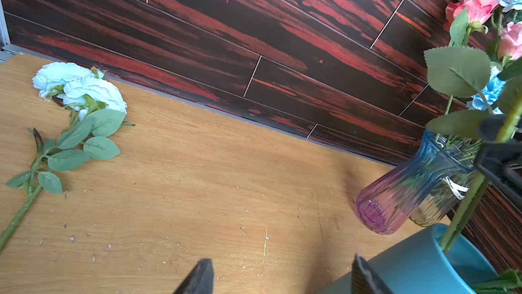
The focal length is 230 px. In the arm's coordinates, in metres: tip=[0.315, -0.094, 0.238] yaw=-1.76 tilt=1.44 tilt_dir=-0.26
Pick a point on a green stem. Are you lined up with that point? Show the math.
Green stem: pixel (467, 208)
Where the gripper would land if it went straight down: below the picture
Offset right in the picture ≈ 0.162 m
Offset up in the picture ≈ 0.071 m
Picture right, in the arm's axes = (cos(yaw), sin(yaw)) = (cos(-1.76), sin(-1.76)) = (-0.188, -0.982)
Picture up, in the arm's axes = (-sin(yaw), cos(yaw)) = (0.982, -0.188)
Move = offset right × picture right + offset up × picture up = 0.162 × (-0.188, -0.982) + 0.071 × (0.982, -0.188) = (0.039, -0.172) m
Target = tip + move = (0.315, -0.094) + (0.039, -0.172) = (0.354, -0.266) m
Distance to move = √(0.039² + (-0.172)²) = 0.176 m
Lined up (within 0.02 m)? 0.176 ≥ 0.02, so no
